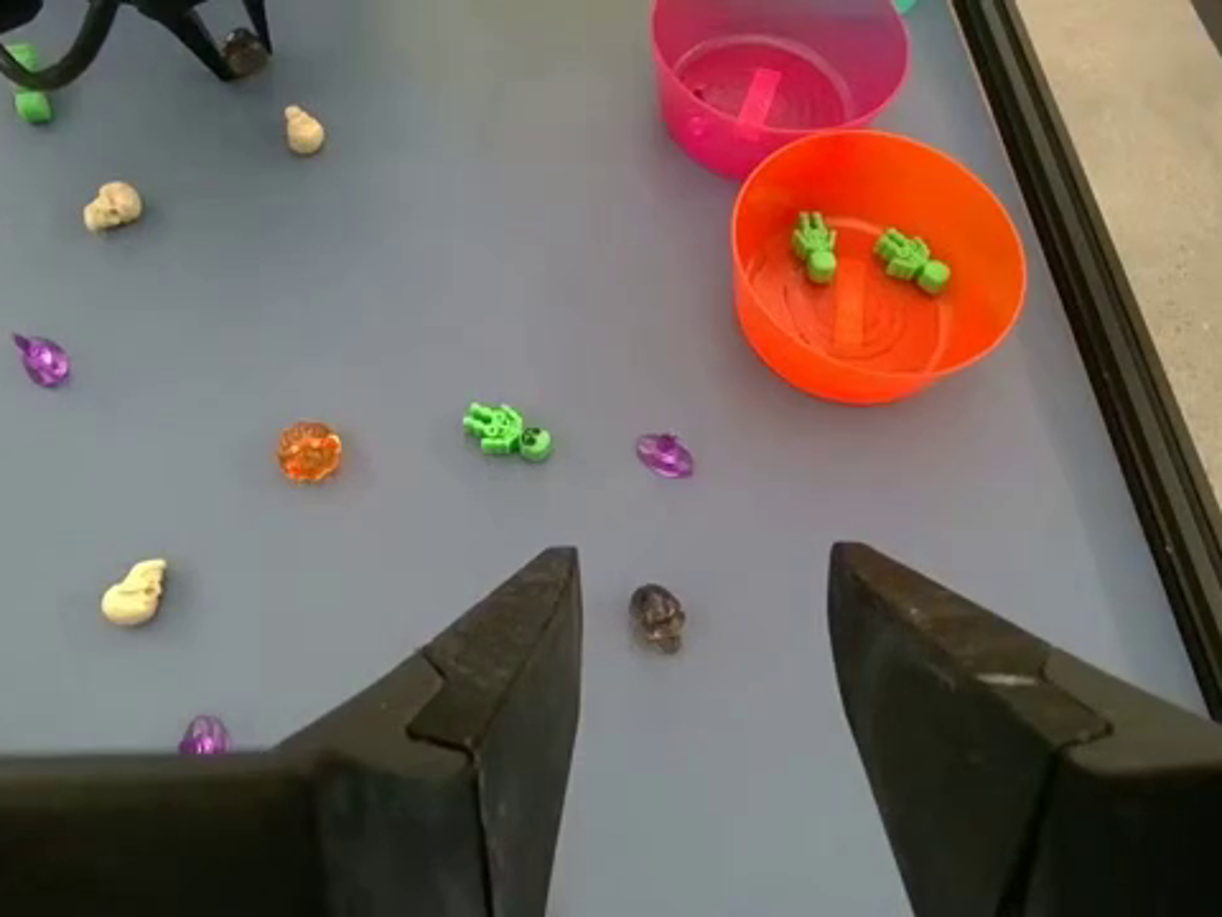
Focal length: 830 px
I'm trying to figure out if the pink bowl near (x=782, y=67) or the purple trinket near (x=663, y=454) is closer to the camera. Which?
purple trinket
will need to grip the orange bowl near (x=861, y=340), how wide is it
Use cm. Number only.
11.5
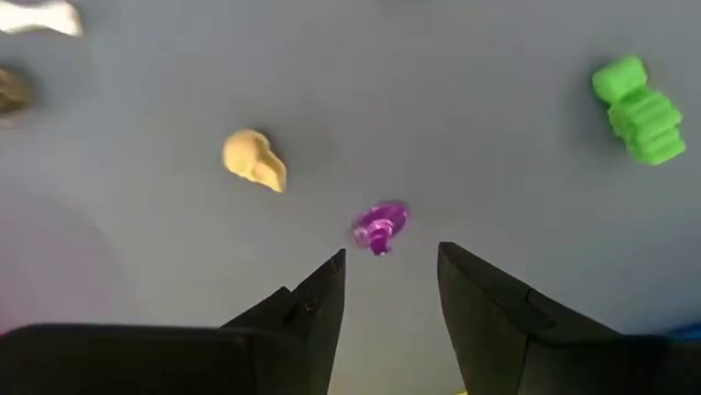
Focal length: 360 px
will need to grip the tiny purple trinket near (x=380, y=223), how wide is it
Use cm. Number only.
1.5
